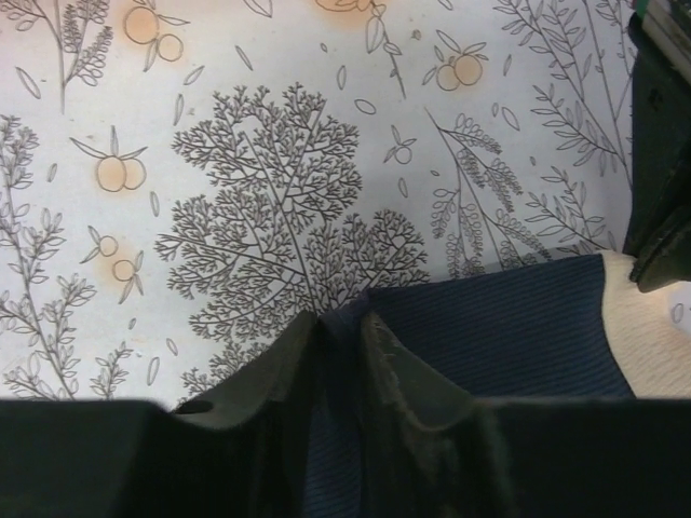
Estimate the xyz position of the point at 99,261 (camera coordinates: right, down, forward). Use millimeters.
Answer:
(-77, 1, 145)

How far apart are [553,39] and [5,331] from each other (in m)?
0.204

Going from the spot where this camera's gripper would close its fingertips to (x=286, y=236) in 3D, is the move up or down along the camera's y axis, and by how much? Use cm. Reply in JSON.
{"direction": "up", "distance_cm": 2.7}

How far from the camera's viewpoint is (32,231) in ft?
0.467

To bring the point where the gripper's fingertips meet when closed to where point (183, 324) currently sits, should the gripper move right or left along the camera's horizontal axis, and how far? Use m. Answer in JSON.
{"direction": "left", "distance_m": 0.049}

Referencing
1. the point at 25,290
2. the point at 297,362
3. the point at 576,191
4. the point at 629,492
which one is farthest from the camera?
the point at 576,191

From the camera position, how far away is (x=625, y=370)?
0.152m

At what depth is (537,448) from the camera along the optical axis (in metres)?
0.032

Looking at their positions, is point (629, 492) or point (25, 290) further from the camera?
point (25, 290)

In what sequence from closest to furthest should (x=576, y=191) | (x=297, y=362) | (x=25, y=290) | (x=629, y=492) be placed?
(x=629, y=492), (x=297, y=362), (x=25, y=290), (x=576, y=191)

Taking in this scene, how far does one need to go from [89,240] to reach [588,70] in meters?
0.177

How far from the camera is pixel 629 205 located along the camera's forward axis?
0.165 meters

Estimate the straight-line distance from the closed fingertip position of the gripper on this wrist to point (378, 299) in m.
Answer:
0.016

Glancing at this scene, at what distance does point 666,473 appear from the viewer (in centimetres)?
3.1

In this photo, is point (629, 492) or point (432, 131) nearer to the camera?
point (629, 492)

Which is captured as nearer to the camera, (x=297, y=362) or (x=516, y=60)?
(x=297, y=362)

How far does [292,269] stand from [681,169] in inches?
4.17

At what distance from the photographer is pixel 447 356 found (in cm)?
15.4

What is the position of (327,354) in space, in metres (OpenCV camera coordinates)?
(-0.006, 0.030, 0.148)

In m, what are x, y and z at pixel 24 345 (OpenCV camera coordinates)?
(-0.100, 0.027, 0.142)

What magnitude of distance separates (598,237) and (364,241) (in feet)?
0.273

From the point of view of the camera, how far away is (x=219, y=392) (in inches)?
3.21

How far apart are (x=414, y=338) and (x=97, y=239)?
0.347 feet

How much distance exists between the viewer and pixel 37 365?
0.468 ft

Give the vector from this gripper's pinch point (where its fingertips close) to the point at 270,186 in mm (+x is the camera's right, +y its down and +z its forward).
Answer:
(-21, -43, 2)

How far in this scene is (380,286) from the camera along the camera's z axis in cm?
15.5

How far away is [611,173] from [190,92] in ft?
0.478
